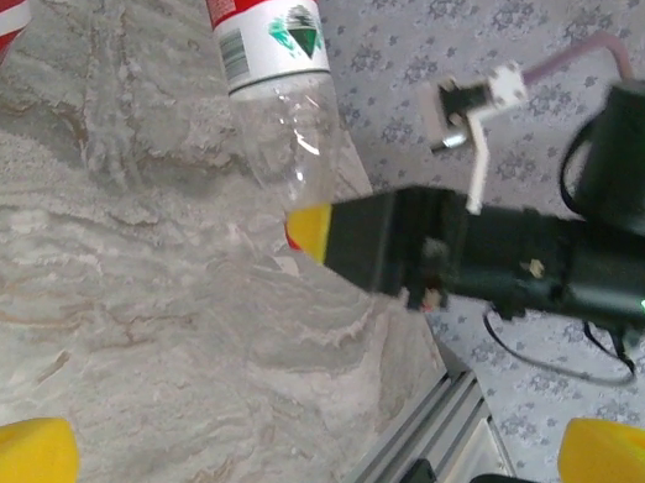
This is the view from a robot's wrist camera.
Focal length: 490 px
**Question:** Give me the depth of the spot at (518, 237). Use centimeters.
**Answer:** About 25.7 cm.

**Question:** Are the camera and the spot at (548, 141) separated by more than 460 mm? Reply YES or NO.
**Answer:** YES.

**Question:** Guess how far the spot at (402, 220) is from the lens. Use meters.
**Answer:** About 0.258 m.

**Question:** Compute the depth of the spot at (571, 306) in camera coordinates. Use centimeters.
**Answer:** About 25.6 cm.

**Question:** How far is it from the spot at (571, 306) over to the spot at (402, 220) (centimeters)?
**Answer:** About 10.0 cm.

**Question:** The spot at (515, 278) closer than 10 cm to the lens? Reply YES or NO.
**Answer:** NO.

